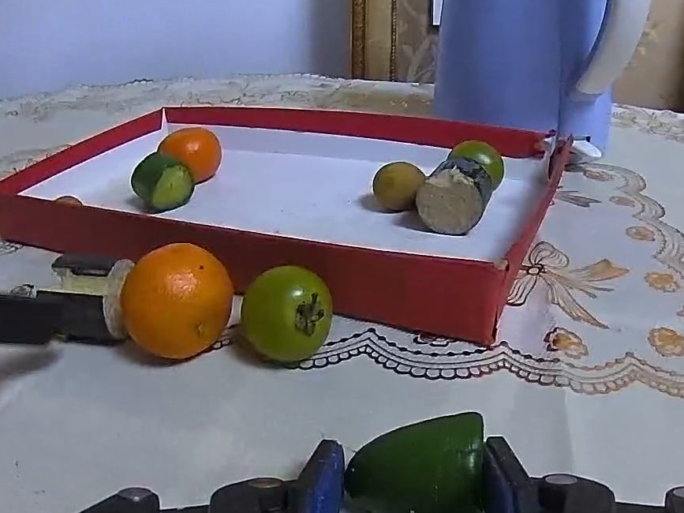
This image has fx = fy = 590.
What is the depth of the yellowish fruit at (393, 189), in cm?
32.8
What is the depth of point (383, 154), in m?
0.40
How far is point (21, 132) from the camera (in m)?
0.55
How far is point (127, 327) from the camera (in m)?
0.20
